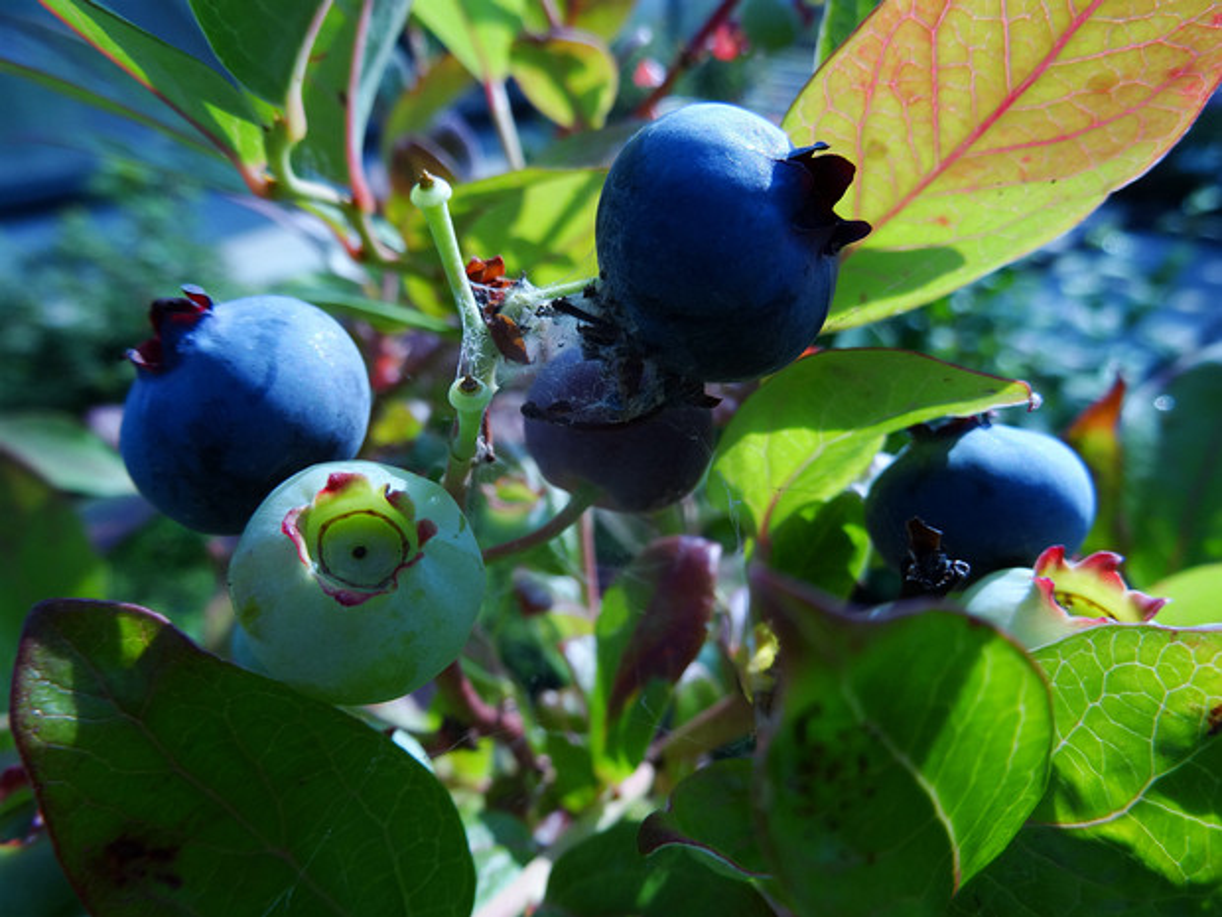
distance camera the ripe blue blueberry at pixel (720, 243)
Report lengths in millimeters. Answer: 73 mm
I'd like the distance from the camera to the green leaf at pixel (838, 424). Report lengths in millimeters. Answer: 92 mm
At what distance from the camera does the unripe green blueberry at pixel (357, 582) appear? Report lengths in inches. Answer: 3.1 in
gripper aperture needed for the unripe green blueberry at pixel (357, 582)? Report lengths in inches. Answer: 0.5 in
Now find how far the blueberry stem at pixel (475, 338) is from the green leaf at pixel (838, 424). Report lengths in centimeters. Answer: 2.6 cm
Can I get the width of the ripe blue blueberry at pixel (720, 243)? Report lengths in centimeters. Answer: 1.4 cm
